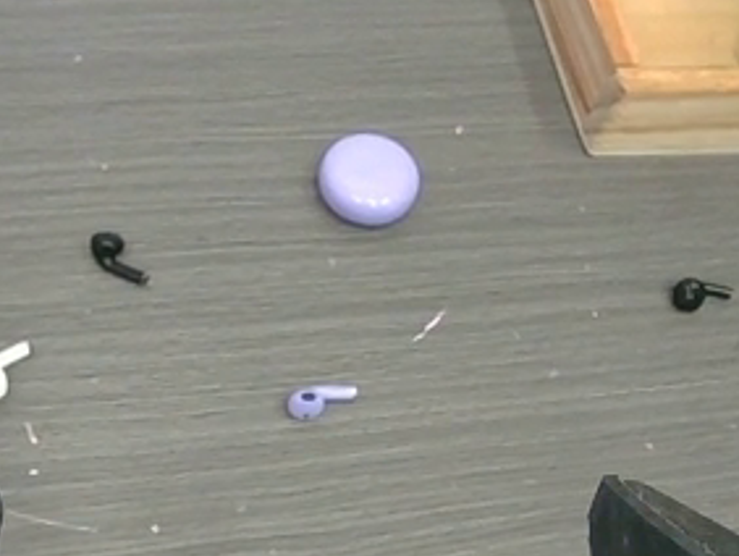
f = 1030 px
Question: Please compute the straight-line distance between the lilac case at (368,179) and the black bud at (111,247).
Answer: 12.5 cm

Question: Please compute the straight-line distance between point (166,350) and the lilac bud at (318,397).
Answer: 7.1 cm

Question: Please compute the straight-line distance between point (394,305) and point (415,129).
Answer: 10.9 cm

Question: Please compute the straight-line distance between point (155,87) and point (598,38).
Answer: 22.7 cm

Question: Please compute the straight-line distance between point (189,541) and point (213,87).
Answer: 24.4 cm

